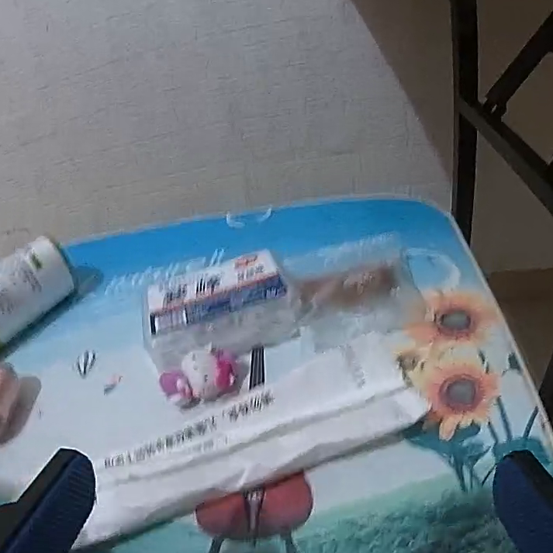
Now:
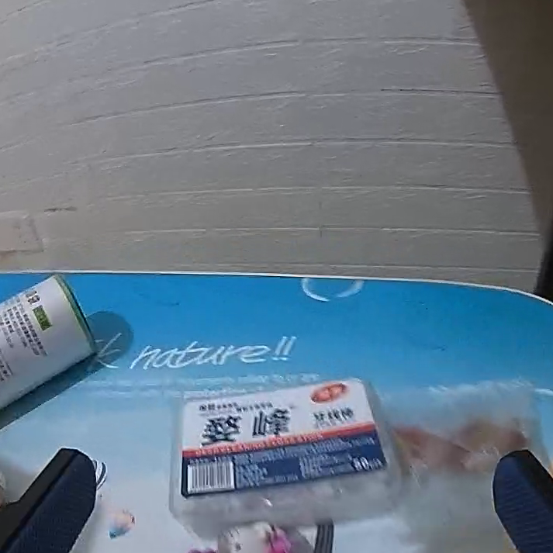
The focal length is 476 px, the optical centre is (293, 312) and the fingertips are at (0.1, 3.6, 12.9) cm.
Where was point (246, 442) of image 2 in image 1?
[192, 298]
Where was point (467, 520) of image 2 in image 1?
[358, 329]
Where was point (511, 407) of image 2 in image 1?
[382, 255]
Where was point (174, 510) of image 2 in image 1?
[148, 348]
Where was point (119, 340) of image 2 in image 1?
[93, 279]
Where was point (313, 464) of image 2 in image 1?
[239, 301]
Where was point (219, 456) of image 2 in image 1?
[175, 309]
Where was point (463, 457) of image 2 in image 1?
[348, 289]
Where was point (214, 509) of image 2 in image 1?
[175, 342]
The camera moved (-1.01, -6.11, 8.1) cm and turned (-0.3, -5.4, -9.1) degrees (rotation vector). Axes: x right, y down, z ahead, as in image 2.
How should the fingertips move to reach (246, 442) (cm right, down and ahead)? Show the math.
In image 1: (192, 298)
Lens distortion: small
With the camera's turn undone = (192, 298) rotated by (0.3, 5.4, 9.1) degrees = (242, 284)
Disparity in y = 284 − 442 = -158 px
Pixels from centre = 284 − 312 = -28 px
Depth = (focal length × move down − pixels from centre × move ahead) / disparity = (476 × (-6.11) − (-28) × 8.1) / (-158) = (-2908.36 − (-226.8)) / (-158) = -2681.56 / (-158) = 17.0 cm
Right of the camera ≈ -1.7 cm
Down from the camera ≈ 4.8 cm
From the fingertips = (right, down, depth) − fingertips = (-1.7, 4.8, 17.0) − (0.1, 3.6, 12.9) = (-1.8, 1.2, 4.1) cm
Between the fingers? no
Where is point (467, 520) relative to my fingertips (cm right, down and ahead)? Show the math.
In image 1: (358, 329)
Lens distortion: too large to triangulate
Depth ≈ 15.6 cm
Right of the camera ≈ 6.4 cm
Down from the camera ≈ 7.7 cm
From the fingertips = (right, down, depth) − fingertips = (6.4, 7.7, 15.6) − (0.1, 3.6, 12.9) = (6.3, 4.1, 2.7) cm
Between the fingers? no
